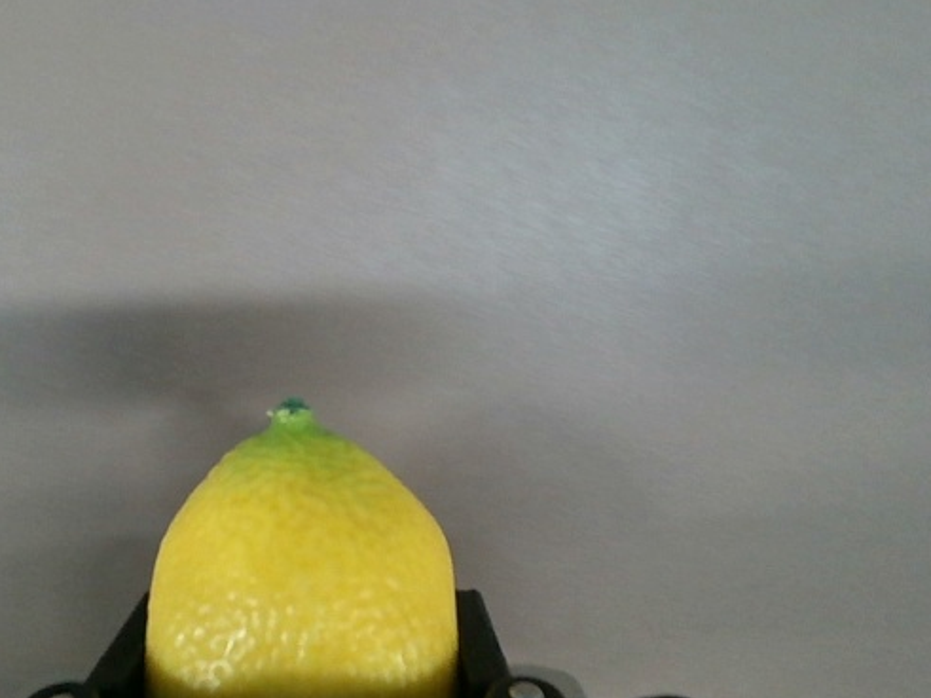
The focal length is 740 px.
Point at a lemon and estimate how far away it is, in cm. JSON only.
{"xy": [304, 623], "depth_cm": 11.2}
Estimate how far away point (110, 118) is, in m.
0.205
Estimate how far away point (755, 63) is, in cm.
19.9
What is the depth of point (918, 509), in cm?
21.1
